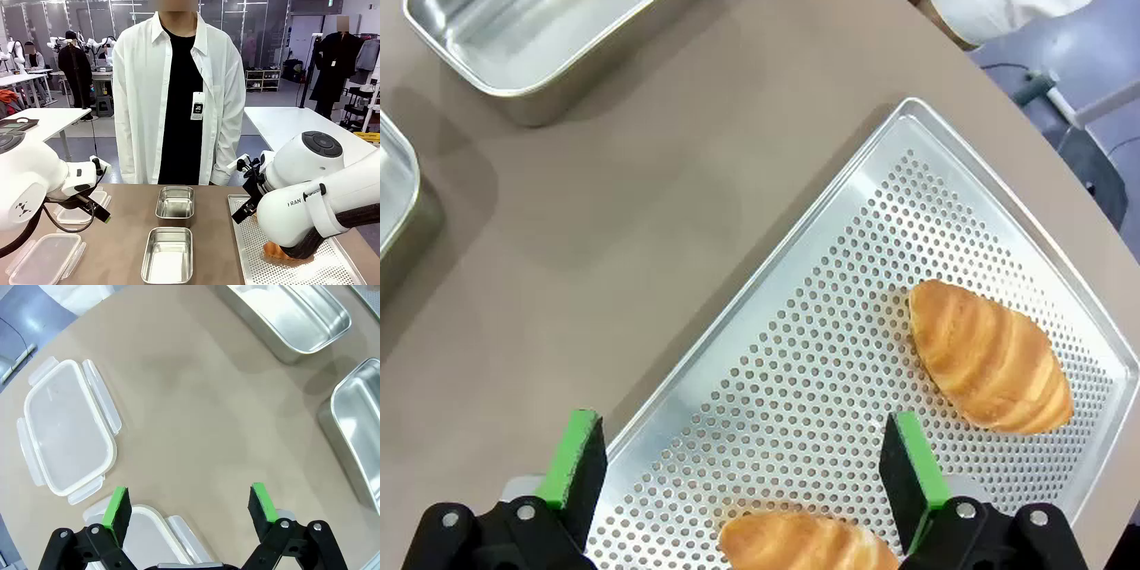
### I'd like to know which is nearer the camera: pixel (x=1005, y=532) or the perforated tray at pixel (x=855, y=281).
I'd say pixel (x=1005, y=532).

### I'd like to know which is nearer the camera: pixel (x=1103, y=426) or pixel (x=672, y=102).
I'd say pixel (x=672, y=102).

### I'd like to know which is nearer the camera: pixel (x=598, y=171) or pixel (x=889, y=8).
I'd say pixel (x=598, y=171).

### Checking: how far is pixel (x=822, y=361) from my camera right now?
275 mm or so.

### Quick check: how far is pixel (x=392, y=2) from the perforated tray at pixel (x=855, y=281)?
Best guess: 369 mm.

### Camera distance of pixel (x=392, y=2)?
The camera is 239 mm from pixel (x=392, y=2).

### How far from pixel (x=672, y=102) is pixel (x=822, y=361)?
Close to 173 mm.

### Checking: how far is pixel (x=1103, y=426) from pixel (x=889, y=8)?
Approximately 365 mm.

